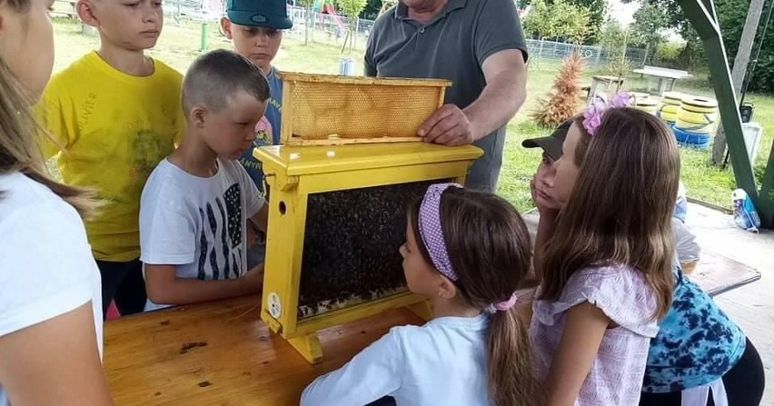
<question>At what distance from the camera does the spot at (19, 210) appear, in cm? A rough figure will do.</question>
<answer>Close to 100 cm.</answer>
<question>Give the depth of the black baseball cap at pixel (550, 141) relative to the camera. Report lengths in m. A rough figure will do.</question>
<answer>I'd estimate 1.75 m.</answer>
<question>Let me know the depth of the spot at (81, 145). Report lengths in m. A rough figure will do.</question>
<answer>It's about 1.77 m away.</answer>
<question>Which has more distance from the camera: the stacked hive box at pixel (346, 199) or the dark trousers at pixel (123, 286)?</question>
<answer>The dark trousers, by depth.</answer>
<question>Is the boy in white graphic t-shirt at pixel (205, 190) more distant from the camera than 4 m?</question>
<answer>nope</answer>
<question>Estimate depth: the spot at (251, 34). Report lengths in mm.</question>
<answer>2188 mm, roughly.</answer>
